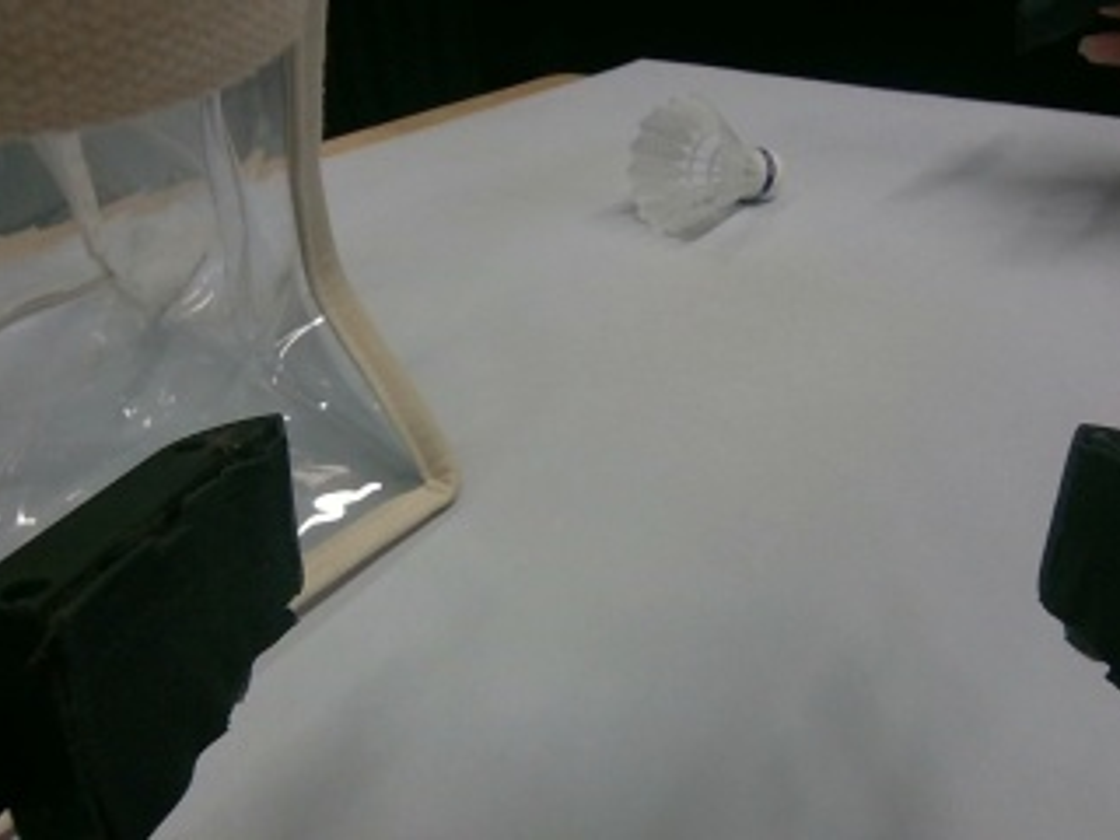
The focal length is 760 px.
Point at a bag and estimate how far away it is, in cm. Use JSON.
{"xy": [106, 302], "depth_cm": 32.2}
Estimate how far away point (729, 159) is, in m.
0.36
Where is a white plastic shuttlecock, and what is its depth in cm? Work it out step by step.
Pixel: (698, 173)
Edge pixels: (655, 225), (730, 128)
Size in the image = sqrt((730 - 655)**2 + (225 - 128)**2) = 123 px
Physical size ~ 5.7 cm
Depth = focal length * physical size / size in the image = 760 * 5.7 / 123 = 35.2 cm
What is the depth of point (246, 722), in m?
0.16
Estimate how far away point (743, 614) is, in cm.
18.3
